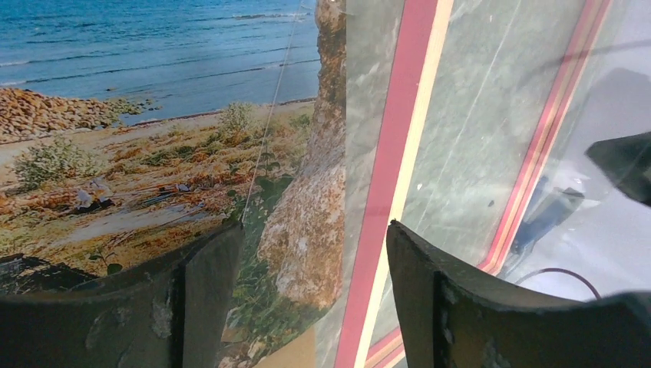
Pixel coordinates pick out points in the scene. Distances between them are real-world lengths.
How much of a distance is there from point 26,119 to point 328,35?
0.111 metres

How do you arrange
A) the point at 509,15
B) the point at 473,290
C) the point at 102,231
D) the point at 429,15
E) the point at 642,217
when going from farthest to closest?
the point at 642,217 > the point at 509,15 > the point at 429,15 > the point at 102,231 > the point at 473,290

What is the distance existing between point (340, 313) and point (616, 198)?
618mm

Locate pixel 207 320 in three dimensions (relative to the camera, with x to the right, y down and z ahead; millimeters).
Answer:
(-39, 45, 110)

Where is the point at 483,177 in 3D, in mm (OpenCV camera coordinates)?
(168, -9, 350)

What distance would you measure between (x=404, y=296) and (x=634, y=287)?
0.745 metres

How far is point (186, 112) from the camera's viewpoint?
4.56 inches

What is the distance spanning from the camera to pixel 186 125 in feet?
0.385

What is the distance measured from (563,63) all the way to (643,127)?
30.2 cm

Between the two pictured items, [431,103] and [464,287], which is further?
[431,103]

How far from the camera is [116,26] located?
9.3cm

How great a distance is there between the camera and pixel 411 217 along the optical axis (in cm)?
27.2

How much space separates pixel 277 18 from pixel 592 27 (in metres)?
0.465

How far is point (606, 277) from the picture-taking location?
0.630 meters

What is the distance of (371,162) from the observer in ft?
0.680

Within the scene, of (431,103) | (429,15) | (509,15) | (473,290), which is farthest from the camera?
(509,15)

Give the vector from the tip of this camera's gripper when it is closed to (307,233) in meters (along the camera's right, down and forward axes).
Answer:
(-0.004, 0.009, 0.038)

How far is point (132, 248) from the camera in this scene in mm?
122

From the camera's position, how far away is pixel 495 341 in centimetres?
5.5

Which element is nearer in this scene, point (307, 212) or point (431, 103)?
point (307, 212)

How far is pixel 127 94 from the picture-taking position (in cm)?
10.2

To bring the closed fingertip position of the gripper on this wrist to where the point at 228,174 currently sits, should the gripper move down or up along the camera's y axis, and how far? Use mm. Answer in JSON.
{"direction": "up", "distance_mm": 22}

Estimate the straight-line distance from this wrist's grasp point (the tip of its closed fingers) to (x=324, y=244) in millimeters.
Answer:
55

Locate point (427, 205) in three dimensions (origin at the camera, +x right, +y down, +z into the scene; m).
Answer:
(0.088, 0.016, 0.285)

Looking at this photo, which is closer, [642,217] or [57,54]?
[57,54]

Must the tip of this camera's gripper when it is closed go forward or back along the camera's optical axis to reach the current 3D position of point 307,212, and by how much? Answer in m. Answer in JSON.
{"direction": "forward", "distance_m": 0.032}

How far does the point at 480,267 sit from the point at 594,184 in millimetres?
329
